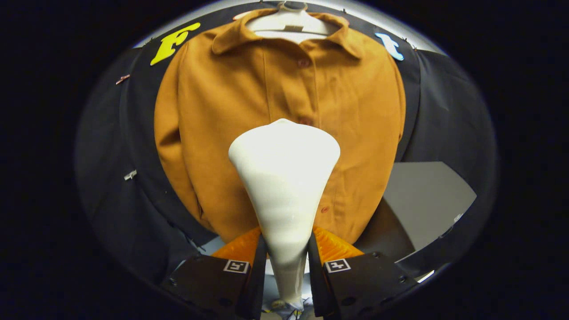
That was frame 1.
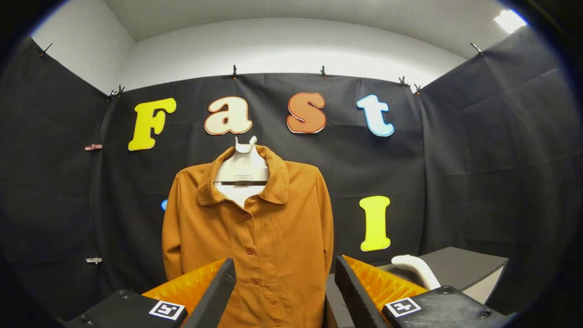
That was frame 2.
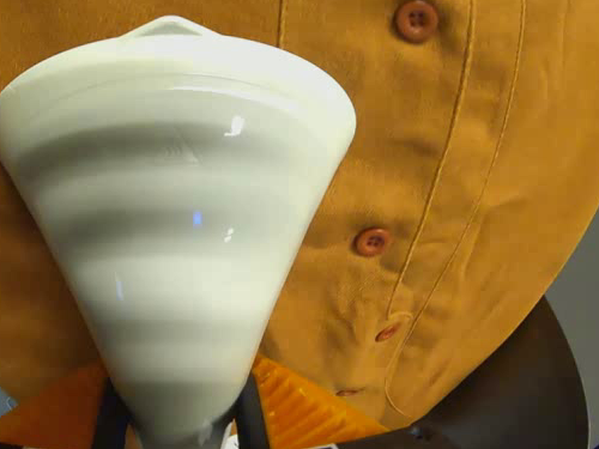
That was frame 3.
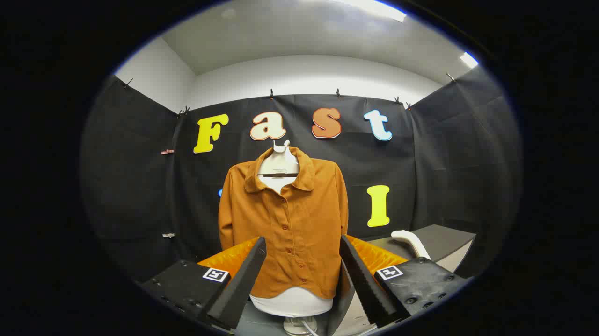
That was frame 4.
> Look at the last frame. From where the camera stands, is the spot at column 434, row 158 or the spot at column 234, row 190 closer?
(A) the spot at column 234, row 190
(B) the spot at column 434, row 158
A
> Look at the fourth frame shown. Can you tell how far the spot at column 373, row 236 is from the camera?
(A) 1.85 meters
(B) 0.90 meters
B
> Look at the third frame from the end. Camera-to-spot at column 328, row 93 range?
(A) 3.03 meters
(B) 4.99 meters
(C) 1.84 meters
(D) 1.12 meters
D
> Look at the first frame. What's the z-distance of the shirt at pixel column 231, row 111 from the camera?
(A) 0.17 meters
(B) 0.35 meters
A
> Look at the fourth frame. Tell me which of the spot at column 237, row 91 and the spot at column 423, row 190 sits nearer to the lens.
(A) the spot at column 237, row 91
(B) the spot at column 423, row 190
B
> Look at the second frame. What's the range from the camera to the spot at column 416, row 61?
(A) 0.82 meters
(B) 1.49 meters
B
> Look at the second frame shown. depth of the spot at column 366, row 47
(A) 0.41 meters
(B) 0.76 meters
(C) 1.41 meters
C
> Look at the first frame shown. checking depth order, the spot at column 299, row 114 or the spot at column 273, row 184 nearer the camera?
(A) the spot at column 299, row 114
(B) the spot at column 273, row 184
B
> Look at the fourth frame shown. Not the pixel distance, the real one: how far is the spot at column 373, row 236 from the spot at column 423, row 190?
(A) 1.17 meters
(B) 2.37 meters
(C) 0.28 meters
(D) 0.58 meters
D
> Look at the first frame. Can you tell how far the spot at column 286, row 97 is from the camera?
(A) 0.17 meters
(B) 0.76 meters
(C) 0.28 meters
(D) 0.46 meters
A
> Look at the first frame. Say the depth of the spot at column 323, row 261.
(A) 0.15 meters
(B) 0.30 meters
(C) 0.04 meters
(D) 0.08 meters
D
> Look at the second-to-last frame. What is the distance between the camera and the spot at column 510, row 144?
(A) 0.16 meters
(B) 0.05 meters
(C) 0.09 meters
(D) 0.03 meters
A
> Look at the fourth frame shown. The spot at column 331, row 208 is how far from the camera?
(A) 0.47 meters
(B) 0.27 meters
A
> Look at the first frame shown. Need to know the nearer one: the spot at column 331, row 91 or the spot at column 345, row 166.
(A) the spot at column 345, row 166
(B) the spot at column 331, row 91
B
